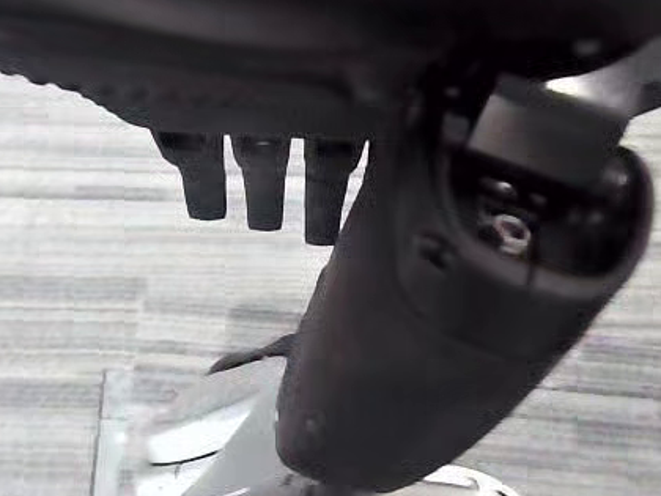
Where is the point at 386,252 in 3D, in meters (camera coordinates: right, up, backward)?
(0.008, -0.001, -0.066)

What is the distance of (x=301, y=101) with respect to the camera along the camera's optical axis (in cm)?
6.7

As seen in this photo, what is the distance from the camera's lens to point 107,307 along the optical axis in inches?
24.66

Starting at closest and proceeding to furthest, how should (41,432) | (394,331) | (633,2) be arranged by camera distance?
(633,2)
(394,331)
(41,432)

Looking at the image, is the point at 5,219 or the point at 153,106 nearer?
the point at 153,106

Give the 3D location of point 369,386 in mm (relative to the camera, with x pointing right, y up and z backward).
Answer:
(6, -23, -77)

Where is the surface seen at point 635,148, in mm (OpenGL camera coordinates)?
(431, 141, -674)

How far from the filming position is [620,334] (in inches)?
24.85

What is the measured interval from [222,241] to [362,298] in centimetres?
58.9

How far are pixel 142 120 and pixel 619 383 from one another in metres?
0.710

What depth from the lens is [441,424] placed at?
0.075 metres

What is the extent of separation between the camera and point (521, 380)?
0.063 m

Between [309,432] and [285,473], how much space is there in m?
0.076

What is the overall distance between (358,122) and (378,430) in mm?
52

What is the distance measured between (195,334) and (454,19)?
617 millimetres

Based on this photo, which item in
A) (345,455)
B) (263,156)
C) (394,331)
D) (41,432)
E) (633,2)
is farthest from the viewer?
(41,432)

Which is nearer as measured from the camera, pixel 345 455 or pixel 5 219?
pixel 345 455

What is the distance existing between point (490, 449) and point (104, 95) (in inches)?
25.67

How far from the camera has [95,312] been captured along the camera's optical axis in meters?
0.625

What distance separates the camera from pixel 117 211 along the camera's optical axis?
0.650m

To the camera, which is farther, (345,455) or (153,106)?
(345,455)

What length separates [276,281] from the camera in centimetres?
63.1

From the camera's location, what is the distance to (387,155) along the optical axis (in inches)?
2.60
